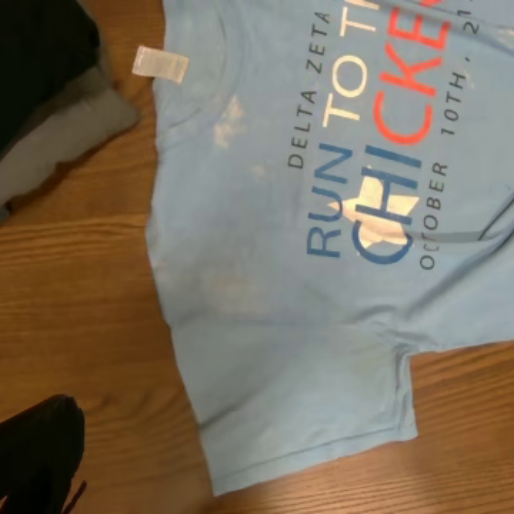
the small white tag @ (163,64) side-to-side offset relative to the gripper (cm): left: 12.8
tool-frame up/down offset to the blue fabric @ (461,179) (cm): down: 5.7
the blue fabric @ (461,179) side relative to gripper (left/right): right
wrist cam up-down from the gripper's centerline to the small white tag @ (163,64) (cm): up: 4.5
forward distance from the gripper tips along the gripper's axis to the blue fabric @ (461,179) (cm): 36.6
